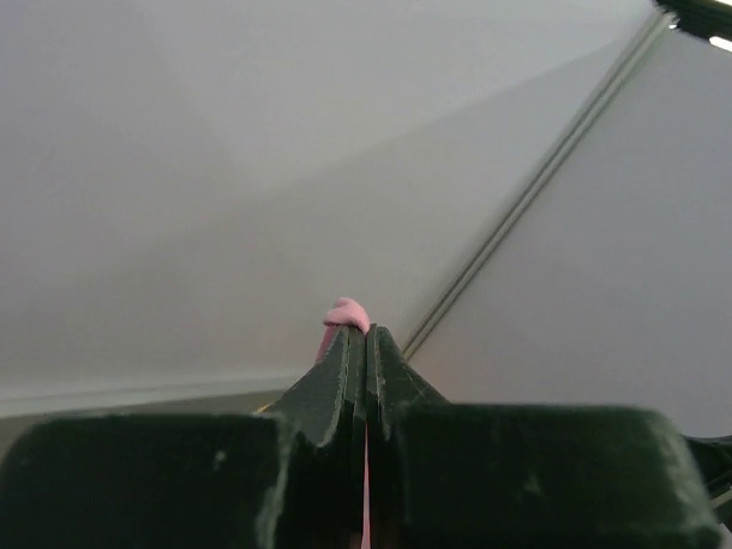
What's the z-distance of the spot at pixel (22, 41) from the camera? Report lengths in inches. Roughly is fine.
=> Somewhere near 17 in.
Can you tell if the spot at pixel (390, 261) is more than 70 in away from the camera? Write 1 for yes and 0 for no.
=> 0
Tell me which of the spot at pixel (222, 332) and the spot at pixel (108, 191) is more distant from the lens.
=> It's the spot at pixel (222, 332).
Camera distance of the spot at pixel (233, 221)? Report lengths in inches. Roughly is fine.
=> 26 in, roughly.
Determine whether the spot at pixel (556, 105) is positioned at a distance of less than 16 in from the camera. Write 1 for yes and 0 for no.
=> 0
